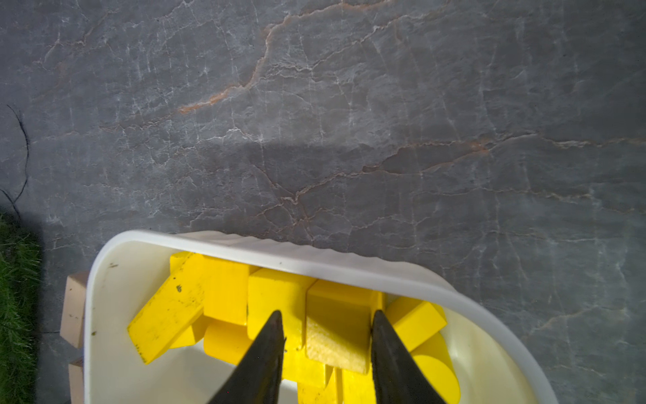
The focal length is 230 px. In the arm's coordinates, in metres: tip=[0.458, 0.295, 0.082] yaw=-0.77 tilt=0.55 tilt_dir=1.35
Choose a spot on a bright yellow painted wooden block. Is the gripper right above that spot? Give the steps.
Bright yellow painted wooden block: at (173, 309)
Going straight down, the gripper lands at: (328, 319)
Gap right in the image ≈ -0.109 m
Gap up in the image ≈ -0.018 m (measured parallel to the ground, though from here the point appears above the landing spot)
Image right, in the arm's axes = (cos(yaw), sin(yaw)) = (cos(-0.77), sin(-0.77)) = (0.718, -0.696)
Image up, in the arm's axes = (-sin(yaw), cos(yaw)) = (0.696, 0.718)
Move = gap right × image right + gap up × image up = -0.109 × (0.718, -0.696) + (-0.018) × (0.696, 0.718) = (-0.091, 0.063) m
Target = tip + move = (0.458, 0.295) + (-0.091, 0.063) = (0.367, 0.358) m
Length of the move = √((-0.091)² + 0.063²) = 0.111 m
Lined up (within 0.02 m)? 0.111 ≥ 0.02, so no
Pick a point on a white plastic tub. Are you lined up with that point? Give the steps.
White plastic tub: at (117, 278)
Going straight down, the gripper lands at: (328, 319)
Gap right in the image ≈ -0.151 m
Gap up in the image ≈ -0.002 m
Image right, in the arm's axes = (cos(yaw), sin(yaw)) = (cos(-0.77), sin(-0.77)) = (0.718, -0.696)
Image up, in the arm's axes = (-sin(yaw), cos(yaw)) = (0.696, 0.718)
Move = gap right × image right + gap up × image up = -0.151 × (0.718, -0.696) + (-0.002) × (0.696, 0.718) = (-0.110, 0.104) m
Target = tip + move = (0.458, 0.295) + (-0.110, 0.104) = (0.348, 0.399) m
Length of the move = √((-0.110)² + 0.104²) = 0.151 m
Lined up (within 0.02 m)? 0.151 ≥ 0.02, so no
